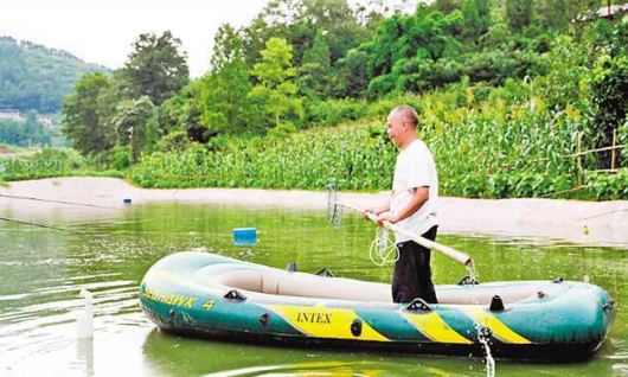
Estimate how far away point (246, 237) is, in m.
12.69
